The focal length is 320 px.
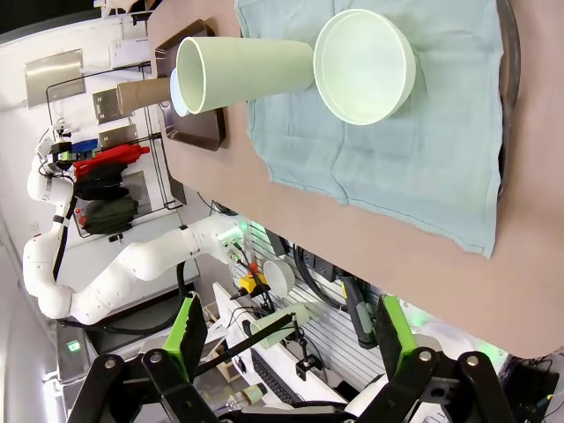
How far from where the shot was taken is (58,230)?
891 millimetres

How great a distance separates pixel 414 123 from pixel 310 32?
18.4cm

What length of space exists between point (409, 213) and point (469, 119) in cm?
13.1

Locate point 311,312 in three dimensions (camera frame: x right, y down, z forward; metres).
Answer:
(0.083, 0.273, 0.894)

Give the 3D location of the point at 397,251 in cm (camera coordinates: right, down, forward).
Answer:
(14.4, 4.3, 38.4)

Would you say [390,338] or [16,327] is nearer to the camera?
[390,338]

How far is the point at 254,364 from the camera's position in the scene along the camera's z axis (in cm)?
125.3

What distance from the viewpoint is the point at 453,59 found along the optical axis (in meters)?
0.238

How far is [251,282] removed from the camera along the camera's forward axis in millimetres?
1028

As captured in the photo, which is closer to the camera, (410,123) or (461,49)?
(461,49)

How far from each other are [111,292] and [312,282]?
0.607m

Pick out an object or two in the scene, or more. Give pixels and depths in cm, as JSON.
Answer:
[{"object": "green cup", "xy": [242, 63], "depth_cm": 30.9}]

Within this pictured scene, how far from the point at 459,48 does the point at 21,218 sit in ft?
14.919

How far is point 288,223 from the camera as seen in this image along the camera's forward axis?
22.45 inches

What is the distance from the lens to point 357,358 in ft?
2.543

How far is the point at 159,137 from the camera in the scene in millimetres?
3912

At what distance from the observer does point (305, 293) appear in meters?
0.887
